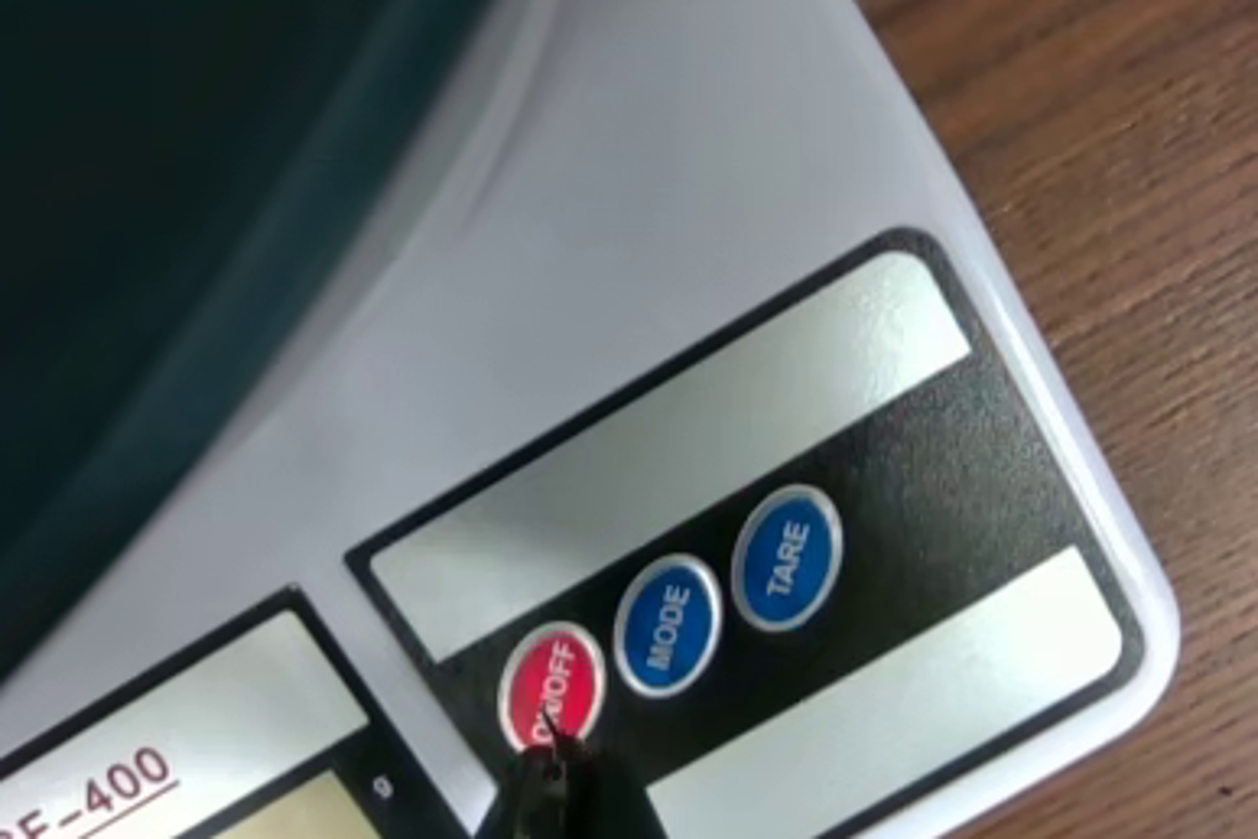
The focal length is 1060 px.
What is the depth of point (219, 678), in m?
0.113
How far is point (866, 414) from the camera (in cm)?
10.9
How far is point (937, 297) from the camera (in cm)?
10.8
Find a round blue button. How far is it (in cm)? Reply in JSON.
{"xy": [791, 544], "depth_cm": 11.1}
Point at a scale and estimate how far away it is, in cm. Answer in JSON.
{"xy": [651, 479], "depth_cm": 11.0}
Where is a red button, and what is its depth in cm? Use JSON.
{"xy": [550, 687], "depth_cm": 11.4}
